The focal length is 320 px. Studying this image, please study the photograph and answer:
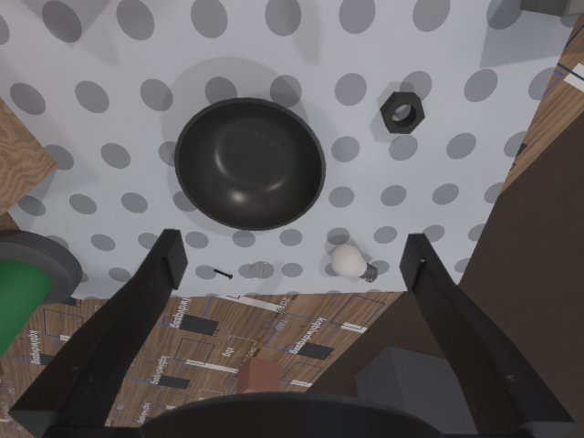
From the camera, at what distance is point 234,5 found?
195 millimetres

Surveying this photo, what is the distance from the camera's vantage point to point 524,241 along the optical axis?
115.6cm

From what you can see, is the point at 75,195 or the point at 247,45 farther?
the point at 75,195

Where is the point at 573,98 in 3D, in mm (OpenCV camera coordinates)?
(204, -88, 232)

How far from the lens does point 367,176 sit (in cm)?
27.0

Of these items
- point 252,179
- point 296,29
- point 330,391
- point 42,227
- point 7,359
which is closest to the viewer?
point 296,29

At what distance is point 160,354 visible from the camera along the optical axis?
0.440 meters

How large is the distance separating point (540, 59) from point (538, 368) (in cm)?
212.0

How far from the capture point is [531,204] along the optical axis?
3.462 feet

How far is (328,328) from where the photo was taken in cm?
40.8

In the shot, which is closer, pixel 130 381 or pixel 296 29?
pixel 296 29

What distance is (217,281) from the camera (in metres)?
0.349

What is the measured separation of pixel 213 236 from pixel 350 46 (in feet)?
0.655

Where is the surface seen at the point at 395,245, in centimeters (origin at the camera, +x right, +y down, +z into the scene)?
(10.3, 2.7, 32.0)

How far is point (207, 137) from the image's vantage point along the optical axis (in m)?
0.236

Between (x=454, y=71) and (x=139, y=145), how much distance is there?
237mm

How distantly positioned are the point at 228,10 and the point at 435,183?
0.673 ft
